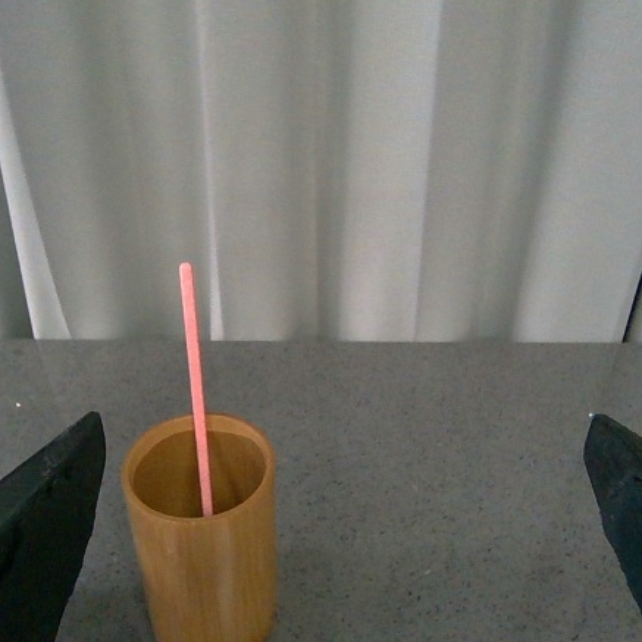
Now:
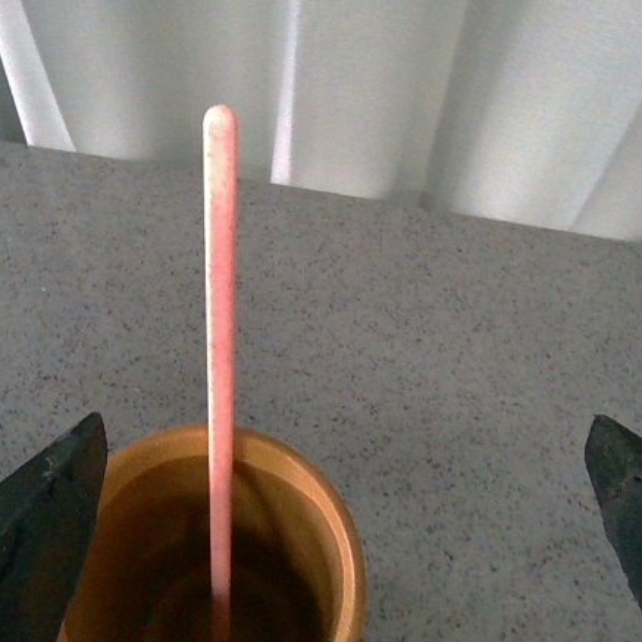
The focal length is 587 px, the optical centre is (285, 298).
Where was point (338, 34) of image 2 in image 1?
[241, 240]
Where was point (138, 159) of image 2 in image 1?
[117, 337]
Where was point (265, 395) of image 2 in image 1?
hidden
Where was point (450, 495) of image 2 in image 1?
[350, 498]
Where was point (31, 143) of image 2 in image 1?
[38, 337]
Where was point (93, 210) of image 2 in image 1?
[90, 372]
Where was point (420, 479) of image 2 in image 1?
[330, 492]
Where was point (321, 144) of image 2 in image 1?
[241, 308]
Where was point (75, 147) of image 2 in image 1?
[71, 336]
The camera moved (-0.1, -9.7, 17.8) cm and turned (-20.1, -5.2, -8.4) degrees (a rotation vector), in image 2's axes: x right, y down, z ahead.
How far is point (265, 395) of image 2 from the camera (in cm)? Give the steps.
Same point in image 1: hidden, so can't triangulate
Depth ≈ 31.9 cm
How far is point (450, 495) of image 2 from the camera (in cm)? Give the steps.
Same point in image 1: (350, 498)
Lens distortion: small
Without the rotation = (350, 498) rotated by (20.1, 5.2, 8.4) degrees = (386, 297)
Parallax in y = 297 − 495 = -198 px
Pixels from centre = 297 − 298 = -1 px
Depth = (focal length × move down − pixels from centre × move ahead) / parallax = (587 × (-9.7) − (-1) × 17.8) / (-198) = (-5693.9 − (-17.8)) / (-198) = -5676.1 / (-198) = 28.7 cm
